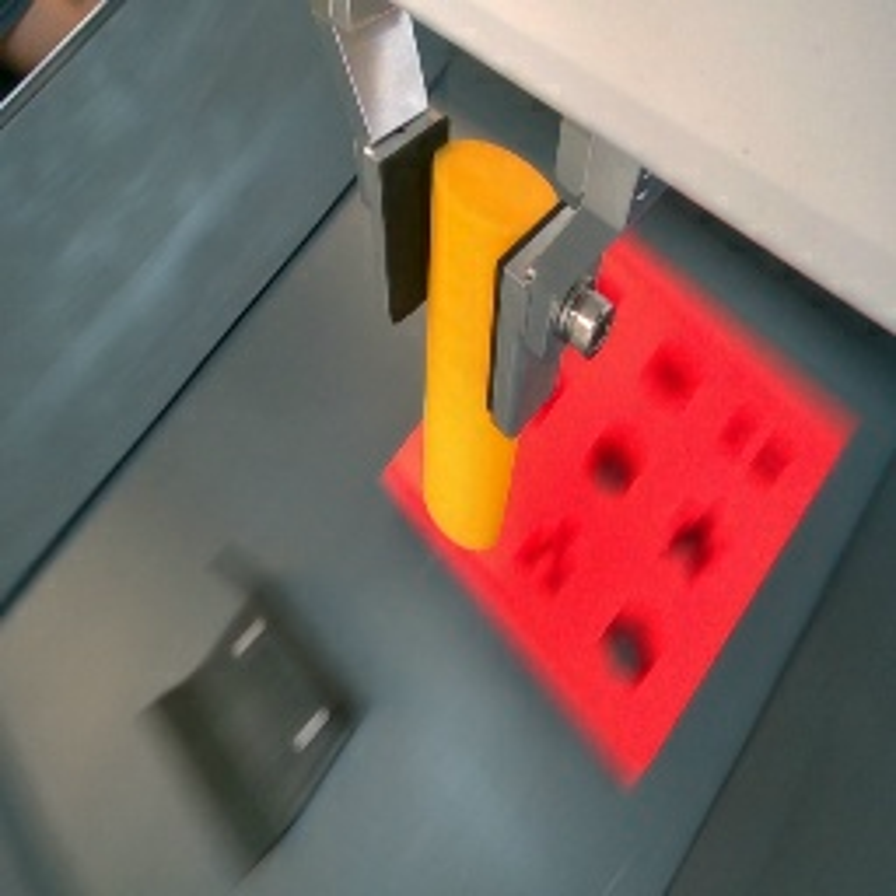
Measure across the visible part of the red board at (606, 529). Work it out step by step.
True size ≈ 28.9 cm
Opposite edges: (502, 628), (784, 361)
Size in pixels = √((784 − 502)² + (628 − 361)²) = 388 px
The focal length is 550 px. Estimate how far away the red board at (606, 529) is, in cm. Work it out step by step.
Depth = focal length × true size ÷ size in pixels = 550 × 28.9 ÷ 388 = 41.0 cm
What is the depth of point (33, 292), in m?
0.456
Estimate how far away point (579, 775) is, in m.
0.381
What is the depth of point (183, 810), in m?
0.411
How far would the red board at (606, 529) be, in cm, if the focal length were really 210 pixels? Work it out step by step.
Depth = focal length × true size ÷ size in pixels = 210 × 28.9 ÷ 388 = 15.6 cm
